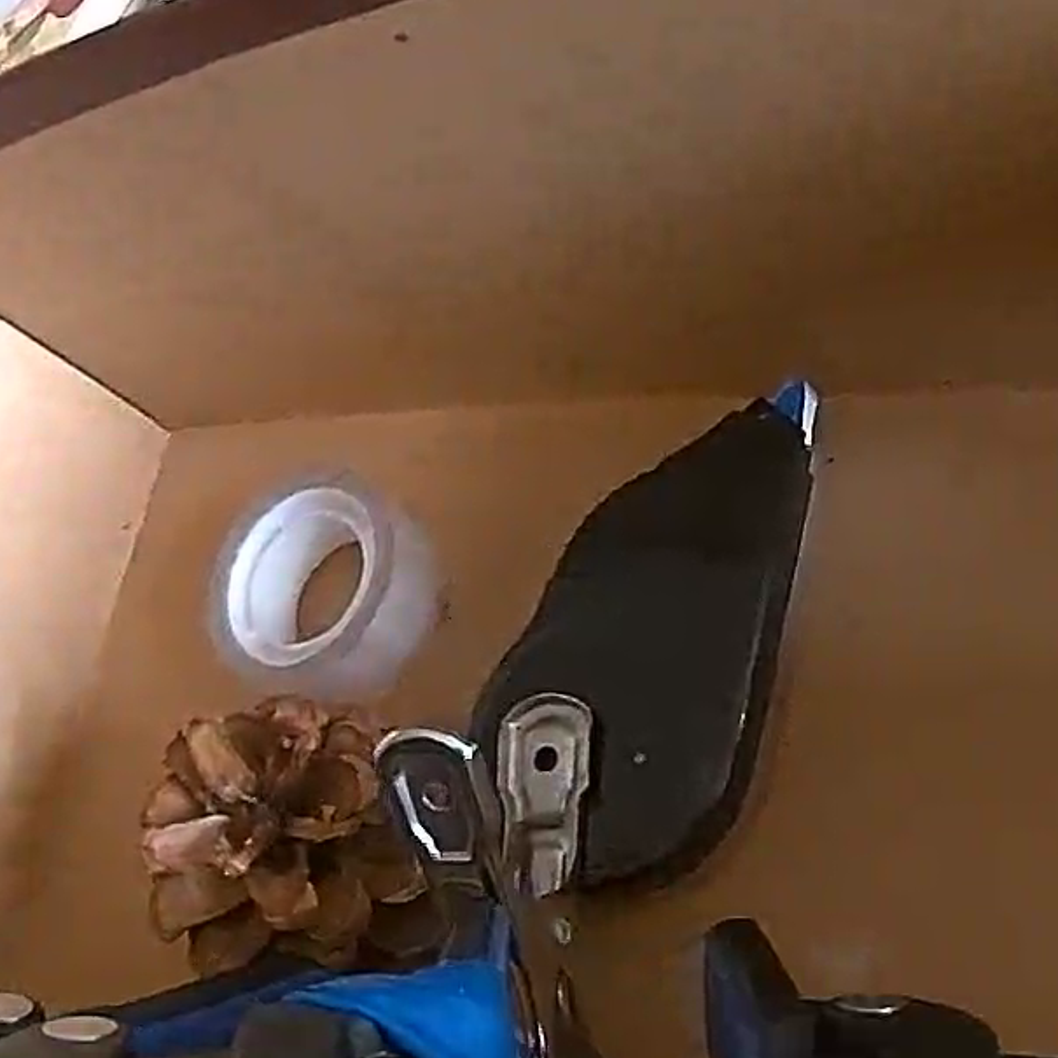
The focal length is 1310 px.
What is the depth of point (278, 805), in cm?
18.7
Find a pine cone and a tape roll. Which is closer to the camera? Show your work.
Pine cone: at (266, 828), depth ≈ 18.6 cm
Tape roll: at (266, 560), depth ≈ 23.6 cm
Compare the depths: 18.6 < 23.6
Closer to the camera: pine cone
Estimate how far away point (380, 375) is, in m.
0.236
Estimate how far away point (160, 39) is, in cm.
16.0
